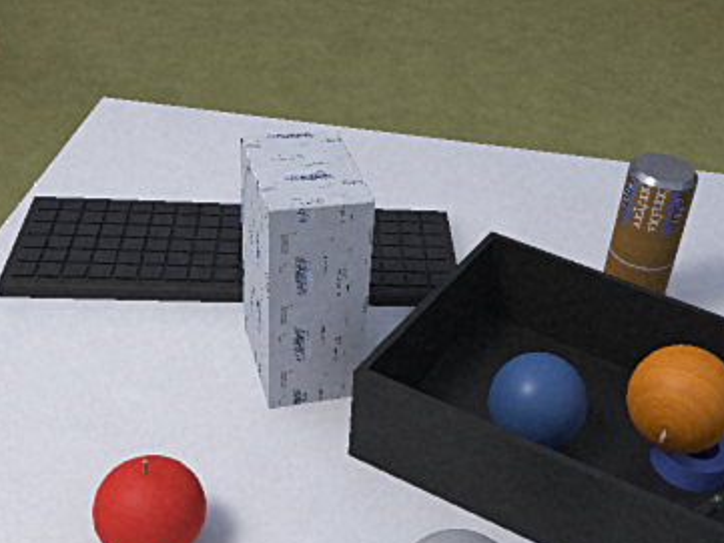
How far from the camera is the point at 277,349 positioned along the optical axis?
2.214ft

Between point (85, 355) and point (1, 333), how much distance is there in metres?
0.068

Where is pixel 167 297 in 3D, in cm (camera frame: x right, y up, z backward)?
(-15.0, -2.1, -79.5)

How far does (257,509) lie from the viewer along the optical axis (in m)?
0.630

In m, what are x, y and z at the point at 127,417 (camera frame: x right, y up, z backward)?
(-0.158, -0.100, -0.691)

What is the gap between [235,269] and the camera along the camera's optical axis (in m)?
0.810

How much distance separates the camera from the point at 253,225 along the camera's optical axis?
0.673 meters

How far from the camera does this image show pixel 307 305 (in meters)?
0.660

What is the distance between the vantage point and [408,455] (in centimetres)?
64.0

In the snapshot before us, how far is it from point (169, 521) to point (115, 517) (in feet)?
0.096

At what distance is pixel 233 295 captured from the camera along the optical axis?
2.611ft

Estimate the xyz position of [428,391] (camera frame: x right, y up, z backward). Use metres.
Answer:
(0.048, -0.087, -0.723)

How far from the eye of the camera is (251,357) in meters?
0.749

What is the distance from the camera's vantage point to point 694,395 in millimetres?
612
